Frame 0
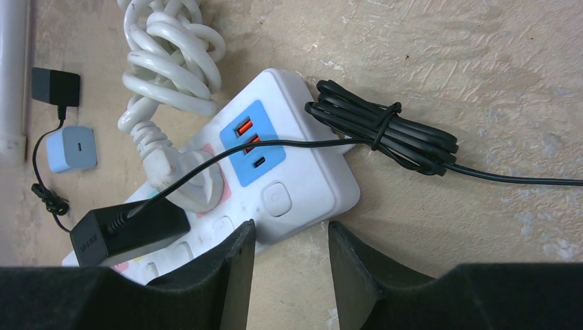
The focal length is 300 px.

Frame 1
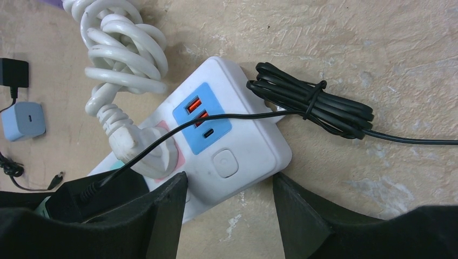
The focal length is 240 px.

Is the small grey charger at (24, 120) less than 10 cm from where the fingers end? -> nope
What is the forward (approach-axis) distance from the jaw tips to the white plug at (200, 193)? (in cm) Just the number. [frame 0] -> 1.6
